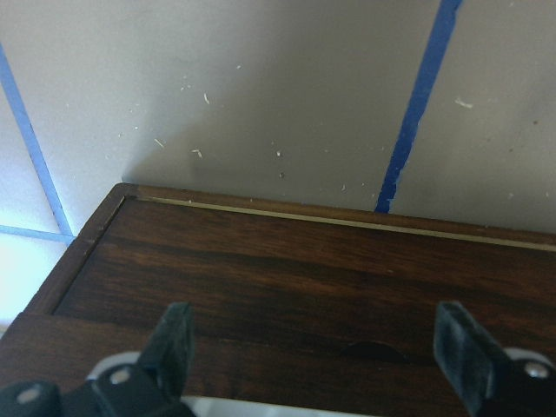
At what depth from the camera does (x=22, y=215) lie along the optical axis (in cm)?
32.1

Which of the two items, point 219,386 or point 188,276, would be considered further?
point 188,276

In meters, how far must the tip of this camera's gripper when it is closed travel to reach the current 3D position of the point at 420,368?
0.056

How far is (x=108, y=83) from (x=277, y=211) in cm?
12.6

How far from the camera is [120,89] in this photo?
9.24 inches

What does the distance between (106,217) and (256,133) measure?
108mm

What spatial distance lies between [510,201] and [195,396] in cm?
21.2

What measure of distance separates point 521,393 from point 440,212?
0.626ft

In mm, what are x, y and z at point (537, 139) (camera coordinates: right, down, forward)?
(139, -37, 223)

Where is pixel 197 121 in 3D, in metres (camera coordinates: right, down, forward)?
(-0.052, -0.052, 0.243)

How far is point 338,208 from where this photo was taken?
270mm

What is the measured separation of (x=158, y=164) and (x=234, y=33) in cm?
10.4

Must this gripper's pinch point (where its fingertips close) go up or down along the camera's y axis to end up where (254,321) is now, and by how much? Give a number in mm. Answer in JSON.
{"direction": "down", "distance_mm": 19}

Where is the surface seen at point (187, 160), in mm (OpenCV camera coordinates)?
(-63, -31, 263)

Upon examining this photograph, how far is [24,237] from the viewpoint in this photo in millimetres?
339

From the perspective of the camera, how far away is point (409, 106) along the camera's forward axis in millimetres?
219

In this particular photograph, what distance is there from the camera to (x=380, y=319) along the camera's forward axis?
0.694 ft

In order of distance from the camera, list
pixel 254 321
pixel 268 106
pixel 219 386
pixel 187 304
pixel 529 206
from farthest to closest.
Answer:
1. pixel 529 206
2. pixel 268 106
3. pixel 254 321
4. pixel 219 386
5. pixel 187 304

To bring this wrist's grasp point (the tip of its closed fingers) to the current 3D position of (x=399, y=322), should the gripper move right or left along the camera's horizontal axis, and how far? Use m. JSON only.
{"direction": "right", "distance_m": 0.048}

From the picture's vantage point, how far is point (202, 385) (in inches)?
6.53

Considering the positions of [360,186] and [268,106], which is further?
[360,186]

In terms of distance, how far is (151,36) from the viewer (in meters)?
0.212

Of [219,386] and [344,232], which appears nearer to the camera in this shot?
[219,386]

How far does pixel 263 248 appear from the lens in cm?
24.3

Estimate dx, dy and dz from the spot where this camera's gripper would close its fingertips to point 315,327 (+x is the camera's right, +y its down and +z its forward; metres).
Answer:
(0.004, 0.022, 0.046)

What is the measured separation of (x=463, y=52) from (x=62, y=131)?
0.786 ft

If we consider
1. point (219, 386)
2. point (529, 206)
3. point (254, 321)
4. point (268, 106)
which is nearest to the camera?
point (219, 386)
